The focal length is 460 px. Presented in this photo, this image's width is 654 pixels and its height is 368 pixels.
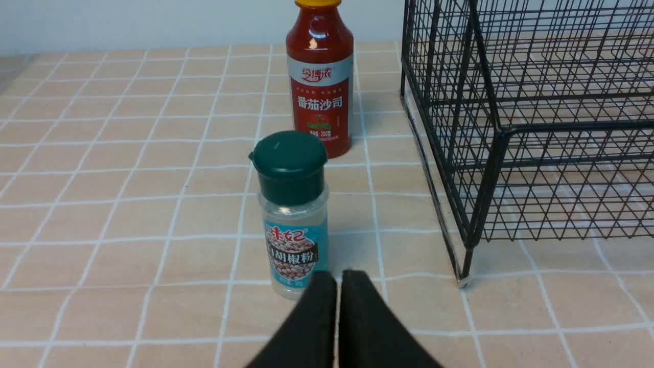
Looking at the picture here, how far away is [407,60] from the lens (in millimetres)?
417

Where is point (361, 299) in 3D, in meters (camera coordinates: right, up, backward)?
(0.007, -0.023, -0.098)

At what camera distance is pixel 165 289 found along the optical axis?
287 millimetres

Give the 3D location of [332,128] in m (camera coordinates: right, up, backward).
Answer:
(0.003, 0.049, -0.365)

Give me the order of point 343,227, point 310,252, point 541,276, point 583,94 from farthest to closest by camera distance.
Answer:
point 583,94 → point 343,227 → point 541,276 → point 310,252

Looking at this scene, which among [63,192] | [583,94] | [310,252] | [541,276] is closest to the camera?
[310,252]

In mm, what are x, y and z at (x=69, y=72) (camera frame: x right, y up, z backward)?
(-288, 130, -513)

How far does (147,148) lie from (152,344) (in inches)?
7.77

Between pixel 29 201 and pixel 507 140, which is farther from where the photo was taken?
pixel 29 201

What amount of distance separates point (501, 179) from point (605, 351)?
14.5 centimetres

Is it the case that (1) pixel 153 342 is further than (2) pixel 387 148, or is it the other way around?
(2) pixel 387 148

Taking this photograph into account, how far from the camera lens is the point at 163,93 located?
1.551 ft

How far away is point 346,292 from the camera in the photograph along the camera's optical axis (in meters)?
0.102

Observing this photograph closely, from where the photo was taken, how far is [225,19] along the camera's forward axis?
54.3 centimetres

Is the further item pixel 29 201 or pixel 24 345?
pixel 29 201

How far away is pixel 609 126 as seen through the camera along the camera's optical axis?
0.203 m

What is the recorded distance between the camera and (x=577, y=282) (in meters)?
0.285

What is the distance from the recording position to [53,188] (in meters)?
0.364

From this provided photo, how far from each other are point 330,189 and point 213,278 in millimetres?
112

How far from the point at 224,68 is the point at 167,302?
0.309 m

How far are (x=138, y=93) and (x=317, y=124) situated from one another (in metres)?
0.224

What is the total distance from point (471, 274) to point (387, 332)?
222 millimetres

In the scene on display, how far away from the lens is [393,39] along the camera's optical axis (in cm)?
56.2
